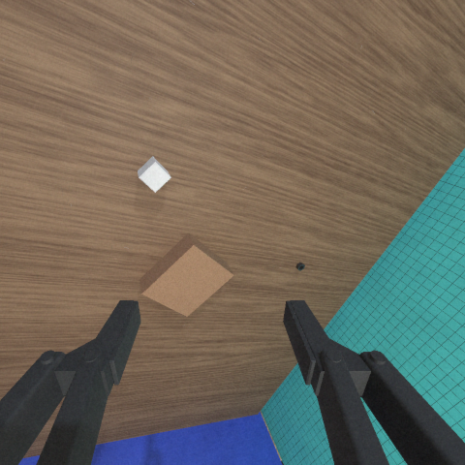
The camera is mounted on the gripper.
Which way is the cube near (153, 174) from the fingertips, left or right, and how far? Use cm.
6.0 cm to the left
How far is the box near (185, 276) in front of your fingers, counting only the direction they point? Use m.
0.188 m
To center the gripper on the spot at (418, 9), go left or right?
Right
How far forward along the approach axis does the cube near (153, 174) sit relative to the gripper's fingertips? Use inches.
6.6 in
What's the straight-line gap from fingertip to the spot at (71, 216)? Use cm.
23.0 cm
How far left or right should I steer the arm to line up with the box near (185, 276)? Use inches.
1.4 in to the left
